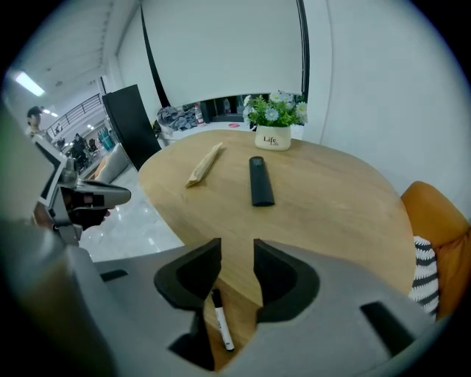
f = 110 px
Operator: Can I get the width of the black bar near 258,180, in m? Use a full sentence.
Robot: The real width of the black bar near 258,180 is roughly 0.042 metres.
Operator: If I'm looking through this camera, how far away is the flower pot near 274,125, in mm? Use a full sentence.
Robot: In this image, the depth of the flower pot near 274,125 is roughly 302 millimetres.
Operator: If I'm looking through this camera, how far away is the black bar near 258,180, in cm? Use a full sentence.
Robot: The black bar near 258,180 sits 23.6 centimetres from the camera.
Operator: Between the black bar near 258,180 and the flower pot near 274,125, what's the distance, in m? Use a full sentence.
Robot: The distance separating the black bar near 258,180 and the flower pot near 274,125 is roughly 0.195 metres.
